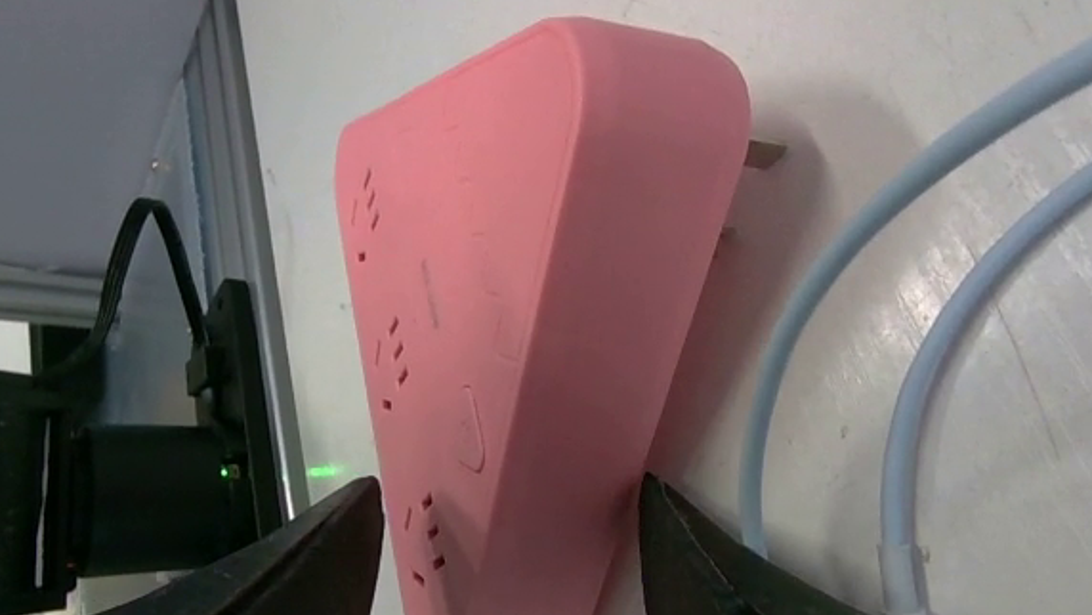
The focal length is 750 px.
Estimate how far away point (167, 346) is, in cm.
48.9
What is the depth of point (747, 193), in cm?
13.8
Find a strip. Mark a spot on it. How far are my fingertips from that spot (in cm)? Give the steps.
Where the fingertips would meet: pixel (507, 496), depth ≈ 14.9 cm
Strip: pixel (520, 331), depth ≈ 11.6 cm
Ahead = object depth − fingertip depth = 11.6 − 14.9 = -3.3 cm
Right of the fingertips ≈ 0.3 cm
Down from the fingertips ≈ -2.9 cm
Distance = √(ahead² + right² + down²) = √((-3.3)² + 0.3² + (-2.9)²) = 4.4 cm
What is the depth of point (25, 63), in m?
0.440
